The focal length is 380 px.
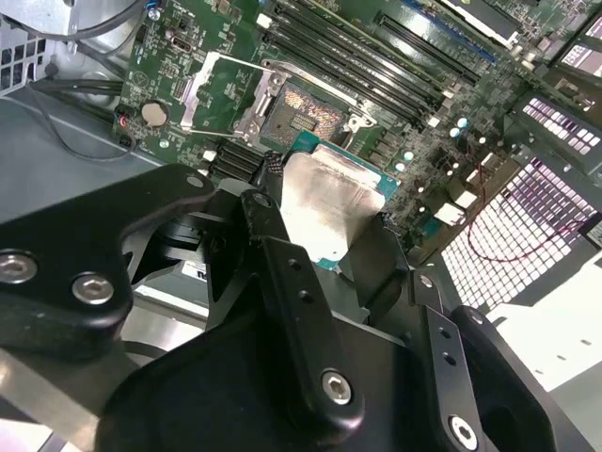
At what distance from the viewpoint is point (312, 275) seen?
0.283 ft

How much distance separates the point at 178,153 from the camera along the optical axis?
1.089 feet

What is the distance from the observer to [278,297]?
75 mm

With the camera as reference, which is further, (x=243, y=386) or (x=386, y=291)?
(x=386, y=291)

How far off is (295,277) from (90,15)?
30.5 cm

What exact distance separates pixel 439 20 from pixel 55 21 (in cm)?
24.2

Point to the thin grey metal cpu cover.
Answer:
(195, 92)

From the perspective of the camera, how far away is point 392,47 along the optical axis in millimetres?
276

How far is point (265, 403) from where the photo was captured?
2.44 inches

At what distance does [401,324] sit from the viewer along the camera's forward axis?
10.0 cm

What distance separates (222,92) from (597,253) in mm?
278

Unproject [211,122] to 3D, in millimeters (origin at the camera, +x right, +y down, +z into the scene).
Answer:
(-74, -86, 315)

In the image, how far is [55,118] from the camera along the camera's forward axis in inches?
12.07

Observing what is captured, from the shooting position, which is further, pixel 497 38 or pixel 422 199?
pixel 422 199

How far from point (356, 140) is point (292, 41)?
3.75 inches

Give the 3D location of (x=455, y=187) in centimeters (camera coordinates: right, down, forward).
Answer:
(13.8, -3.2, 32.7)

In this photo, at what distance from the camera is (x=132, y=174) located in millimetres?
305

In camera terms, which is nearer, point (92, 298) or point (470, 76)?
point (92, 298)
